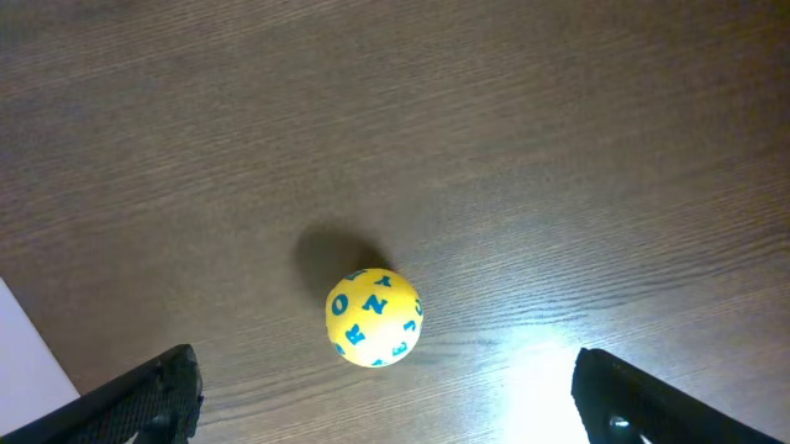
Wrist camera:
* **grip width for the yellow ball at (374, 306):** 62 mm
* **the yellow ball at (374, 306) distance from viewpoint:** 247 mm
